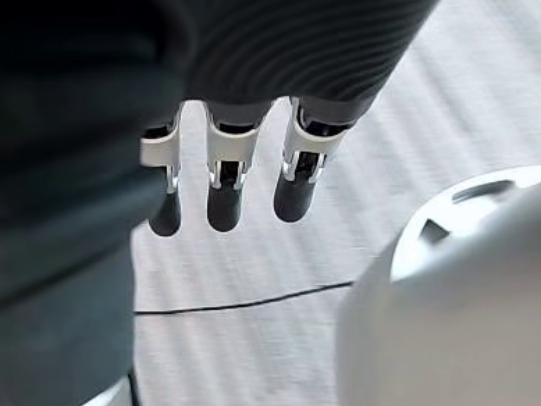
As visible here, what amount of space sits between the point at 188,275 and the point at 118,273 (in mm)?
621

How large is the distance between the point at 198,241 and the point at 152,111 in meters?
0.628

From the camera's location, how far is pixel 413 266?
12.4cm

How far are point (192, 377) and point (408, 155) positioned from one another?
1.476 feet

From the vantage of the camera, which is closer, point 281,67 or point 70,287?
point 70,287

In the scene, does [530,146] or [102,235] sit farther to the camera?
[530,146]

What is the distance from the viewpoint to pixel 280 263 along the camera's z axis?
0.637 metres

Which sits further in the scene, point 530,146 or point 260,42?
point 530,146

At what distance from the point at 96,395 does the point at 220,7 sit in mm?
65

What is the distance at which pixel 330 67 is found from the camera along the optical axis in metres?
0.094

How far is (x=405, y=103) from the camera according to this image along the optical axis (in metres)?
0.658

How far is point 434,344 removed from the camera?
4.36 inches

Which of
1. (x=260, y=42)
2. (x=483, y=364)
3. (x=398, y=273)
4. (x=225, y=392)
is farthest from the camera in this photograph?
(x=225, y=392)

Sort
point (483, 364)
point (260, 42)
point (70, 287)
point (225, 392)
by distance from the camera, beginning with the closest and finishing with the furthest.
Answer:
1. point (70, 287)
2. point (260, 42)
3. point (483, 364)
4. point (225, 392)

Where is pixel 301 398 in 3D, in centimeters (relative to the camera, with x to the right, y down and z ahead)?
(4.4, 27.2, 57.3)

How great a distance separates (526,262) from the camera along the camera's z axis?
0.100 meters

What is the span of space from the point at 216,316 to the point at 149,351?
131 millimetres

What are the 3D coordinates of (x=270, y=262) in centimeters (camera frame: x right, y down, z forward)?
(0.0, 9.1, 64.2)

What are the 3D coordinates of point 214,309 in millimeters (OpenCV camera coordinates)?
(-85, 167, 640)

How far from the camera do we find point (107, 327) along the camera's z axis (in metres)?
0.062

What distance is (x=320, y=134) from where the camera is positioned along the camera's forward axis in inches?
5.55

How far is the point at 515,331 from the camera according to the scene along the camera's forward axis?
0.098 metres
